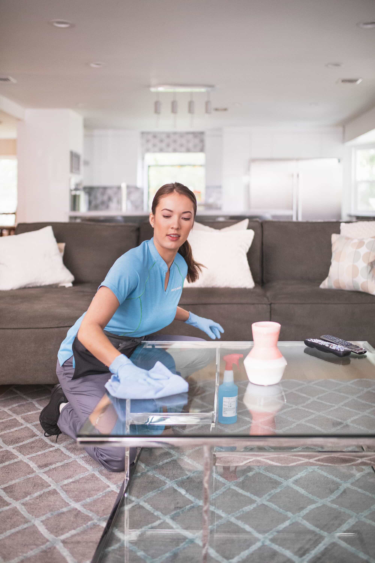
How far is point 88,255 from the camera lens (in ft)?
10.5

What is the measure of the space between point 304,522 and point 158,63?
15.4ft

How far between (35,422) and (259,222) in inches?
76.7

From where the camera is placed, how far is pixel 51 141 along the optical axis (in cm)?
734

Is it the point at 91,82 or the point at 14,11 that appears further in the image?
the point at 91,82

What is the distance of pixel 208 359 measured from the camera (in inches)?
63.8

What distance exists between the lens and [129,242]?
3258 mm

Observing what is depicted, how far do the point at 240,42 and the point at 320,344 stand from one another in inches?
141

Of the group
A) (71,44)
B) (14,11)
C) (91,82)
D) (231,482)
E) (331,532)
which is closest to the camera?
(331,532)

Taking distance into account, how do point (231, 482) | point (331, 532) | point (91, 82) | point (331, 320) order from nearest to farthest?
point (331, 532) → point (231, 482) → point (331, 320) → point (91, 82)

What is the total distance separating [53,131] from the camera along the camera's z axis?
24.0ft

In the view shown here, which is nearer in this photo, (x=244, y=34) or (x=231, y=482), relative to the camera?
(x=231, y=482)

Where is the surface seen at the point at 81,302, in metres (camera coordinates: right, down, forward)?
(-0.55, 0.11, 2.53)

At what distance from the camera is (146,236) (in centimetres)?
330

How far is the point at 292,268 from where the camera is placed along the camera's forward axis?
127 inches

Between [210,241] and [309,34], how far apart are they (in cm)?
237

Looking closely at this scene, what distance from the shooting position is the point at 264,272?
327cm

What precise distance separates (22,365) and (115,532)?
3.79ft

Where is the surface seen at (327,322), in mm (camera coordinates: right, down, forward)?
(744, 219, 2609)

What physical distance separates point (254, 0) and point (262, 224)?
1.65 m

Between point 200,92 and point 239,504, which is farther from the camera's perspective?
point 200,92

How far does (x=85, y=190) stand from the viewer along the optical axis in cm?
885

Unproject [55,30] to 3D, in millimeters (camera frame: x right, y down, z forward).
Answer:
(-1110, -2106, 4125)
